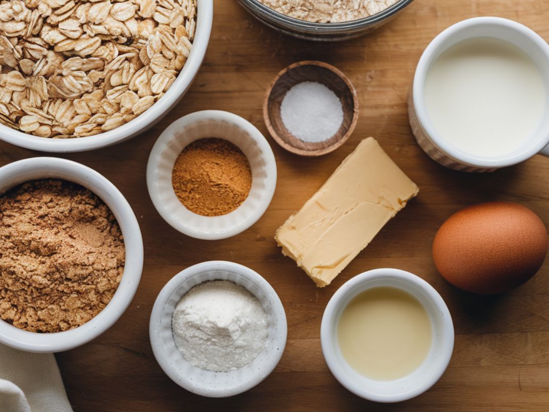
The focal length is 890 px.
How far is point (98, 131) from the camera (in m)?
0.441
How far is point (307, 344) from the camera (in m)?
0.486
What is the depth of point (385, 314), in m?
0.475
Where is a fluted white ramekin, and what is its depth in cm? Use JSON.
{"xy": [211, 376], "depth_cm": 46.0}
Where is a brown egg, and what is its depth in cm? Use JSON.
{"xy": [490, 247], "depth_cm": 45.1}
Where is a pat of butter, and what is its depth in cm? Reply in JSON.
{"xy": [345, 212], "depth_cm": 48.0}
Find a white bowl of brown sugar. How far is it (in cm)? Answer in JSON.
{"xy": [45, 254], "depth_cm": 43.3}
